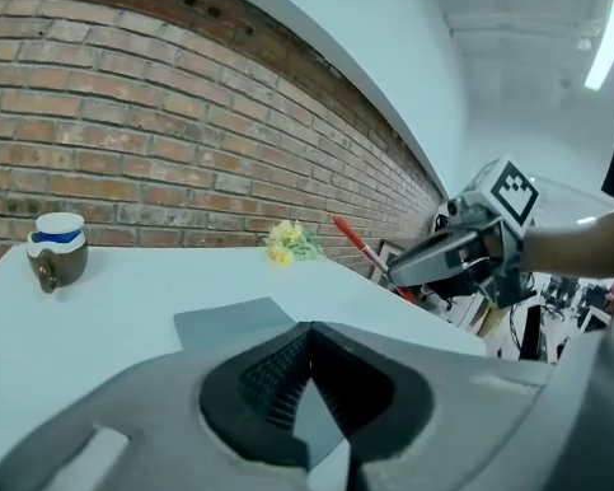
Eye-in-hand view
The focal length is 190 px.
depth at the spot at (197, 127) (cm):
41.1
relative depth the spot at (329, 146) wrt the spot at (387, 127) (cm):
-20.9
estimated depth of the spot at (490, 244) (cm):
15.4
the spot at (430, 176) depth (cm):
159.8
